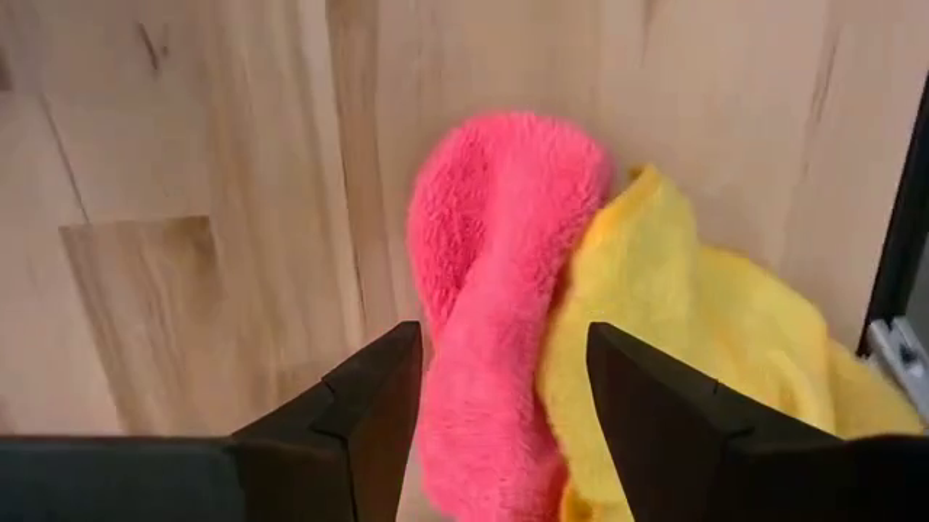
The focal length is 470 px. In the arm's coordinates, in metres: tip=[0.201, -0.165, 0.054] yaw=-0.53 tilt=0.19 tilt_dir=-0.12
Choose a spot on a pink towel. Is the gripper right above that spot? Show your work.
Pink towel: at (494, 292)
Spot straight below the gripper: (483, 301)
Gap right in the image ≈ 0.004 m
Gap up in the image ≈ 0.003 m
Image right, in the arm's axes = (cos(yaw), sin(yaw)) = (cos(-0.53), sin(-0.53)) = (0.863, -0.506)
Image up, in the arm's axes = (-sin(yaw), cos(yaw)) = (0.506, 0.863)
Move = gap right × image right + gap up × image up = 0.004 × (0.863, -0.506) + 0.003 × (0.506, 0.863) = (0.005, 0.001) m
Goal = tip + move = (0.201, -0.165) + (0.005, 0.001) = (0.206, -0.164) m
Length of the move = √(0.005² + 0.001²) = 0.005 m
Lined up (within 0.02 m)? 0.005 < 0.02, so yes
